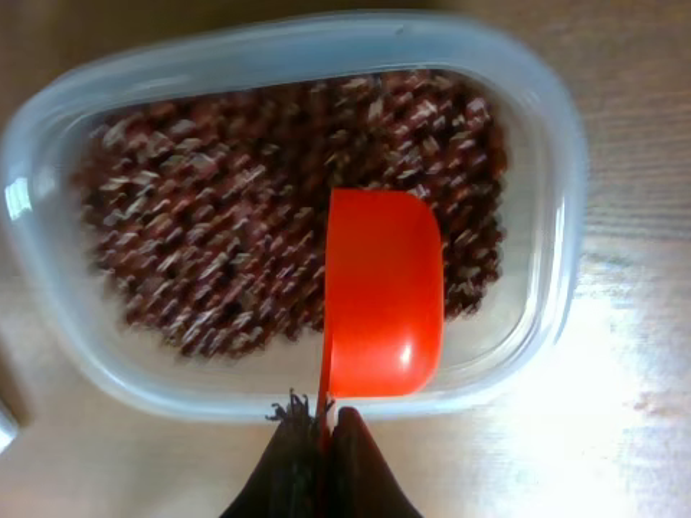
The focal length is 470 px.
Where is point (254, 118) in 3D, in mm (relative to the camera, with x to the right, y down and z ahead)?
(-28, -43, 141)

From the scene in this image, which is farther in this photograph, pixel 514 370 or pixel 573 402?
pixel 573 402

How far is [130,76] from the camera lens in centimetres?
11.6

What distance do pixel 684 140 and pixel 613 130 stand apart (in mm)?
27

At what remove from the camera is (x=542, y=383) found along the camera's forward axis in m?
0.240

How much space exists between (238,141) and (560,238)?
0.097 metres

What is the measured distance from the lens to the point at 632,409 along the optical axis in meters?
0.243

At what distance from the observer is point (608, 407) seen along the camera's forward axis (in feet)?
0.799

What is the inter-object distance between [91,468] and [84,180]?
249 millimetres

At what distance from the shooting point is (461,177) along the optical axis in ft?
0.496

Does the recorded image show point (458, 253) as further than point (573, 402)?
No

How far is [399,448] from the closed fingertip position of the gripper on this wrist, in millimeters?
195

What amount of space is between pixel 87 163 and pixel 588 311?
21.4cm

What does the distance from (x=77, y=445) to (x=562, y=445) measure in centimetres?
29.7

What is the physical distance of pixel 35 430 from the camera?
0.294 m

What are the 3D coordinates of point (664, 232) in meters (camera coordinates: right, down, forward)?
(0.132, -0.011, 0.197)

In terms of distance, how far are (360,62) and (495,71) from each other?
0.102ft

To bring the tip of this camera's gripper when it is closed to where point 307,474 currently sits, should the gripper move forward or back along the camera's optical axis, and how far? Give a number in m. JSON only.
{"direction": "back", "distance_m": 0.027}

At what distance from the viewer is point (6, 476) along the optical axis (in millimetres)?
321

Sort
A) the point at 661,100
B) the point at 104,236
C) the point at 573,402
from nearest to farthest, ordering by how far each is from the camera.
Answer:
the point at 104,236 < the point at 661,100 < the point at 573,402

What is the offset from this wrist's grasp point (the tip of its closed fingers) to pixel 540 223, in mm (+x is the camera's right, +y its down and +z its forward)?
(56, -44, 34)

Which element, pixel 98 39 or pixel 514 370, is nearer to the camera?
pixel 514 370

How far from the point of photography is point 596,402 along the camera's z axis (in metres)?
0.243

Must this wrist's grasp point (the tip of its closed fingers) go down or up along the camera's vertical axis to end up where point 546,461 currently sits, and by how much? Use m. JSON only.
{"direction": "down", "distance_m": 0.079}

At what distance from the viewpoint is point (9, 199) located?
0.131m

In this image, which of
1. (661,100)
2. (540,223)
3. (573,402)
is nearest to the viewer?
(540,223)

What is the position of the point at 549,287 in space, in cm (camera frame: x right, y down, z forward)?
(5.8, 0.8, 13.4)
